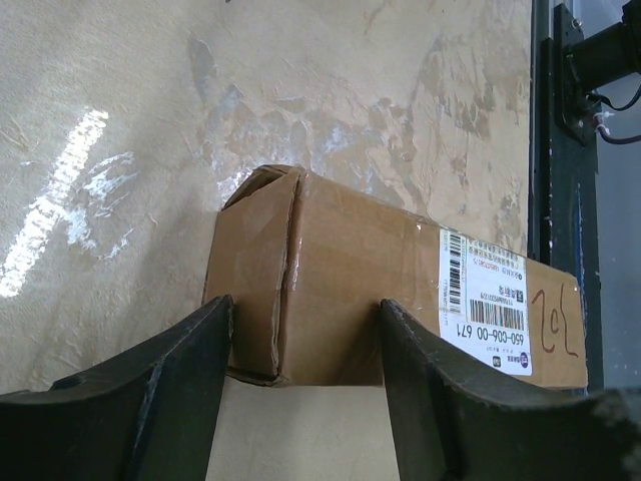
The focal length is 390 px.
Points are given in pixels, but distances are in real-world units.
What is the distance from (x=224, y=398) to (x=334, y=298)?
8.5 centimetres

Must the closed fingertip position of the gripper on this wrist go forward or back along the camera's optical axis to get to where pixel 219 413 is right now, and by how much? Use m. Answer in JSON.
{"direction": "forward", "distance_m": 0.026}

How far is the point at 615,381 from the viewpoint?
0.44 meters

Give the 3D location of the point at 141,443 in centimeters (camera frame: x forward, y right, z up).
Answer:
(7.3, -3.5, -3.8)

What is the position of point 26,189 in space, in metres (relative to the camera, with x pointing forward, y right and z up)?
(0.144, -0.112, 0.020)

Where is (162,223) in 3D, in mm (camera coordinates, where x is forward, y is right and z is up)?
(173, -73, 9)

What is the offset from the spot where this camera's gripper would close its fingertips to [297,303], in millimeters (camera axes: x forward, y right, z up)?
(-26, -1, 6)

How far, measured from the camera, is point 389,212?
154 millimetres

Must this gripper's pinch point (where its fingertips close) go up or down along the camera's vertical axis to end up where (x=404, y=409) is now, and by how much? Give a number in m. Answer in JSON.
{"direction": "down", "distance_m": 0.020}

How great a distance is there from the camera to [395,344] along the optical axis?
4.56 inches

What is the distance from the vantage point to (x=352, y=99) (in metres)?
0.26

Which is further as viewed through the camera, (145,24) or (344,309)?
(145,24)

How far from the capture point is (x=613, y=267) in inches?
19.49

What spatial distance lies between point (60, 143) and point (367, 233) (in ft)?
0.41

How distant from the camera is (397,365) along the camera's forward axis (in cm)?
11.2

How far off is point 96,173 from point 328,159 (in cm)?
12.6

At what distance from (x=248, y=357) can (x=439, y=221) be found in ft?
0.69

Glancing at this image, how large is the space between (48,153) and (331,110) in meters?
0.15

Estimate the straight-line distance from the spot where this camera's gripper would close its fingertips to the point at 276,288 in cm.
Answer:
2.7

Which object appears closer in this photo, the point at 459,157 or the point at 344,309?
the point at 344,309

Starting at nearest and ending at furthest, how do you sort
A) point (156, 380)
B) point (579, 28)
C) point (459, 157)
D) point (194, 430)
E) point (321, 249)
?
point (156, 380) → point (194, 430) → point (321, 249) → point (459, 157) → point (579, 28)

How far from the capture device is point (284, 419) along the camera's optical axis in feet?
0.64

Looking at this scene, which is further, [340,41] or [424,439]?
[340,41]

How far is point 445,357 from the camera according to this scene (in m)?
0.09

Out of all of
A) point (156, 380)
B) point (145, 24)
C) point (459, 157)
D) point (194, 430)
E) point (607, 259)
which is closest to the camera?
point (156, 380)

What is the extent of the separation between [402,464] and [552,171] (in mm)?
431

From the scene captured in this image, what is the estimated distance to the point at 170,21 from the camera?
0.623ft
